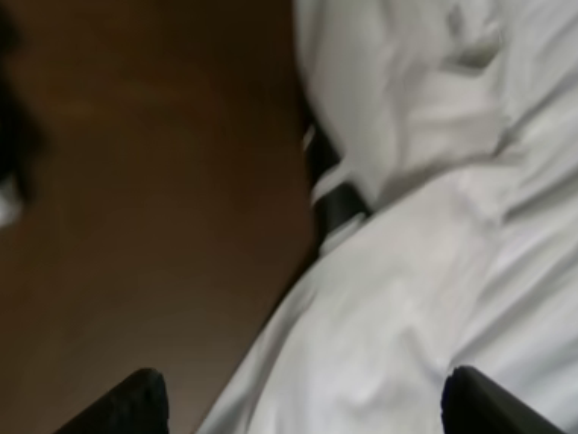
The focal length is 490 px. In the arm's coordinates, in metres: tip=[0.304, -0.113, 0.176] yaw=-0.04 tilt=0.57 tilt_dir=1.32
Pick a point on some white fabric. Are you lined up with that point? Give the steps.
White fabric: pixel (571, 266)
Going straight down, the gripper lands at: (257, 311)
Error right in the picture ≈ 0.193 m
Error up in the picture ≈ 0.028 m
Picture right, in the arm's axes = (cos(yaw), sin(yaw)) = (cos(-0.04), sin(-0.04)) = (0.999, -0.040)
Picture up, in the arm's axes = (-sin(yaw), cos(yaw)) = (0.040, 0.999)
Move = error right × picture right + error up × picture up = 0.193 × (0.999, -0.040) + 0.028 × (0.040, 0.999) = (0.194, 0.020) m
Target = tip + move = (0.304, -0.113) + (0.194, 0.020) = (0.498, -0.093) m
Length of the move = √(0.194² + 0.020²) = 0.195 m
Lined up (within 0.02 m)? 0.195 ≥ 0.02, so no
